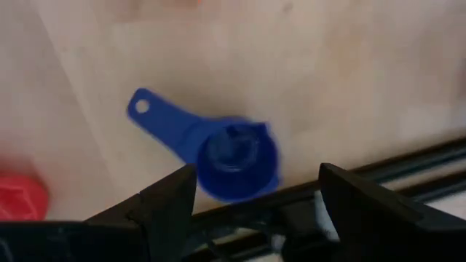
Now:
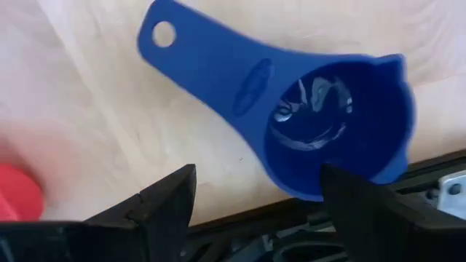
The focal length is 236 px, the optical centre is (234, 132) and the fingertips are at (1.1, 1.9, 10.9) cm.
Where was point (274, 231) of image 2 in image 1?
[212, 226]
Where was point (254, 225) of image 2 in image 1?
[199, 223]
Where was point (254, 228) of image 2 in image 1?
[200, 224]
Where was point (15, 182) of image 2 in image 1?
[30, 189]
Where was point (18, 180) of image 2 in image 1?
[32, 187]
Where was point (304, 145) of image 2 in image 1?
[229, 166]
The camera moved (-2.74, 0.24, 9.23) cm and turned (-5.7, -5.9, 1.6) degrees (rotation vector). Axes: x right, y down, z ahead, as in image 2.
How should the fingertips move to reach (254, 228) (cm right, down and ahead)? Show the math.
Match in image 1: (200, 224)
Lens distortion: small
Corrected for the turn = (200, 224) rotated by (5.7, 5.9, -1.6) degrees = (227, 198)
Parallax in y = 198 - 228 = -30 px
Pixels from centre = 198 - 132 = 66 px
Depth = (focal length · move down - pixels from centre · move ahead) / parallax = (236 · 0.24 - 66 · 9.23) / (-30) = (56.64 - 609.18) / (-30) = -552.54 / (-30) = 18.4 cm
Right of the camera = (x - centre x) · depth / focal length = (254 - 234) · 18.4 / 236 = 1.6 cm
Down from the camera = (y - centre y) · depth / focal length = (228 - 132) · 18.4 / 236 = 7.5 cm
Offset = (right, down, depth) - fingertips = (1.6, 7.5, 18.4) - (1.1, 1.9, 10.9) = (0.5, 5.6, 7.5) cm
Between the fingers? no
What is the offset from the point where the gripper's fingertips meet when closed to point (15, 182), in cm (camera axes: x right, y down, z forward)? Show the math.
Match in image 1: (30, 189)
Lens distortion: small
Corrected for the turn = (30, 189) rotated by (5.7, 5.9, -1.6) degrees = (73, 166)
Parallax in x = 73 - 15 = 58 px
Pixels from centre = 73 - 234 = -161 px
Depth = (focal length · move right - pixels from centre · move ahead) / parallax = (236 · (-2.74) - (-161) · 9.23) / 58 = (-646.64 - (-1486.03)) / 58 = 839.39 / 58 = 14.5 cm
Right of the camera = (x - centre x) · depth / focal length = (15 - 234) · 14.5 / 236 = -13.5 cm
Down from the camera = (y - centre y) · depth / focal length = (182 - 132) · 14.5 / 236 = 3.1 cm
Offset = (right, down, depth) - fingertips = (-13.5, 3.1, 14.5) - (1.1, 1.9, 10.9) = (-14.6, 1.2, 3.6) cm
Between the fingers? no
